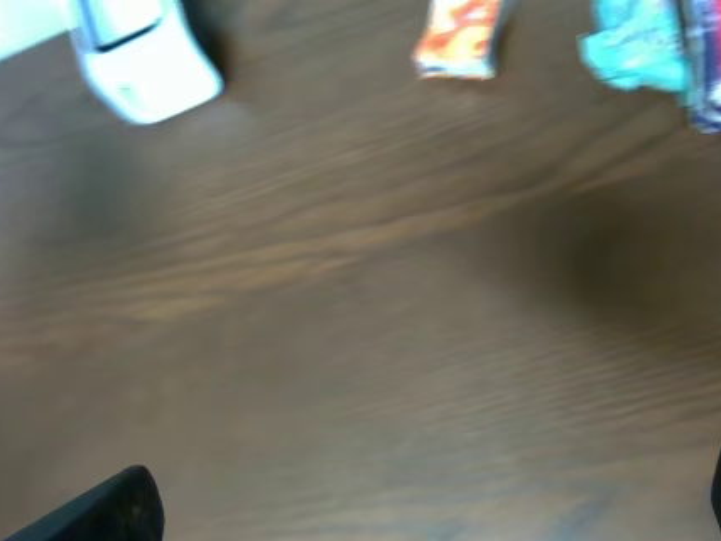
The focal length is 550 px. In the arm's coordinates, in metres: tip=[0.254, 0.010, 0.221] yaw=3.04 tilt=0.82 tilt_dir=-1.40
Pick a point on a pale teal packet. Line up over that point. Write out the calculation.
Pale teal packet: pixel (632, 53)
Spot straight below the gripper: (536, 504)
Gap right in the image ≈ 0.076 m
Gap up in the image ≈ 0.257 m
Image right, in the arm's axes = (cos(yaw), sin(yaw)) = (cos(3.04), sin(3.04)) = (-0.995, 0.101)
Image up, in the arm's axes = (-sin(yaw), cos(yaw)) = (-0.101, -0.995)
Move = gap right × image right + gap up × image up = 0.076 × (-0.995, 0.101) + 0.257 × (-0.101, -0.995) = (-0.102, -0.248) m
New position = tip + move = (0.254, 0.010) + (-0.102, -0.248) = (0.152, -0.238) m
Length of the move = √((-0.102)² + (-0.248)²) = 0.268 m
Already lined up (within 0.02 m)? 0.268 ≥ 0.02, so no
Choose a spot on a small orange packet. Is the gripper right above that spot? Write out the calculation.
Small orange packet: pixel (455, 49)
Spot straight below the gripper: (536, 504)
Gap right in the image ≈ -0.035 m
Gap up in the image ≈ 0.292 m
Image right, in the arm's axes = (cos(yaw), sin(yaw)) = (cos(3.04), sin(3.04)) = (-0.995, 0.101)
Image up, in the arm's axes = (-sin(yaw), cos(yaw)) = (-0.101, -0.995)
Move = gap right × image right + gap up × image up = -0.035 × (-0.995, 0.101) + 0.292 × (-0.101, -0.995) = (0.005, -0.294) m
New position = tip + move = (0.254, 0.010) + (0.005, -0.294) = (0.259, -0.284) m
Length of the move = √(0.005² + (-0.294)²) = 0.294 m
Lined up (within 0.02 m)? 0.294 ≥ 0.02, so no
